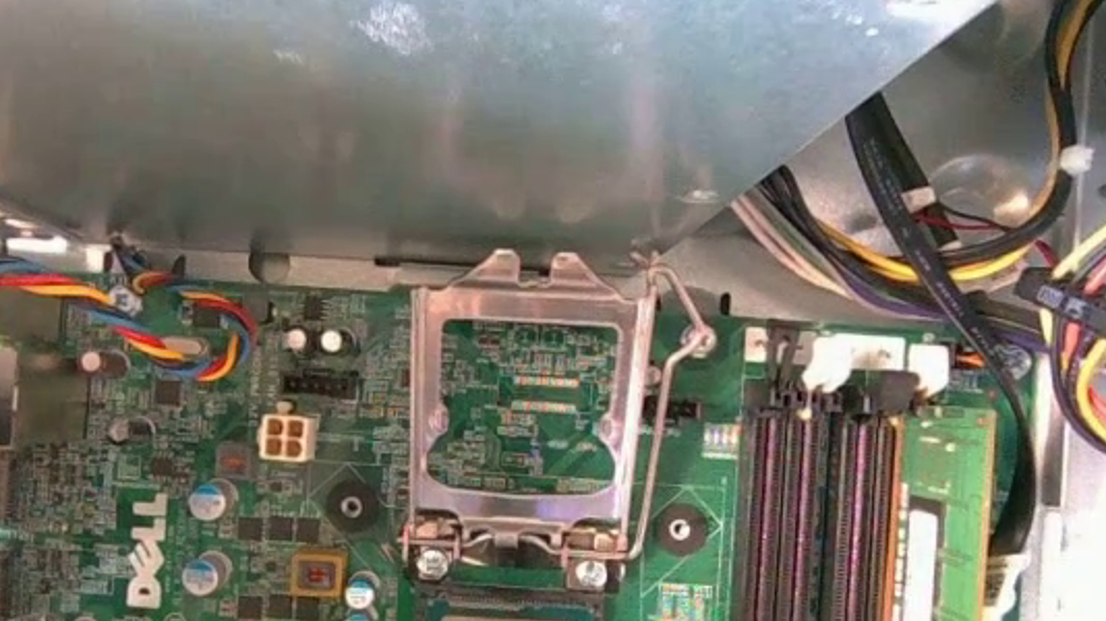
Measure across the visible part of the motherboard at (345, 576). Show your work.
True size: about 20.8 cm
Endpoints: (1, 584), (983, 564)
Size in pixels = sqrt((983 - 1)^2 + (584 - 564)^2) = 982 px
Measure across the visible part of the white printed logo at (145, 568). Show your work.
True size: about 2.5 cm
Endpoints: (143, 608), (150, 501)
Size in pixels = sqrt((150 - 143)^2 + (608 - 501)^2) = 107 px
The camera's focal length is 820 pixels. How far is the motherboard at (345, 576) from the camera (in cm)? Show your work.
Depth = focal length * true size / size in pixels = 820 * 20.8 / 982 = 17.4 cm
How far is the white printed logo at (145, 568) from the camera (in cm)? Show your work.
Depth = focal length * true size / size in pixels = 820 * 2.5 / 107 = 19.2 cm
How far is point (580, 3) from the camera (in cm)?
6.7
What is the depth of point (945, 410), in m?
0.165
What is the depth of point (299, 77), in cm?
8.7
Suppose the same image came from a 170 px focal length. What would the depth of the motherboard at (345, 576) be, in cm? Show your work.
Depth = focal length * true size / size in pixels = 170 * 20.8 / 982 = 3.6 cm
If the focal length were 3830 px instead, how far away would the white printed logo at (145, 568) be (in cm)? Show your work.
Depth = focal length * true size / size in pixels = 3830 * 2.5 / 107 = 89.5 cm
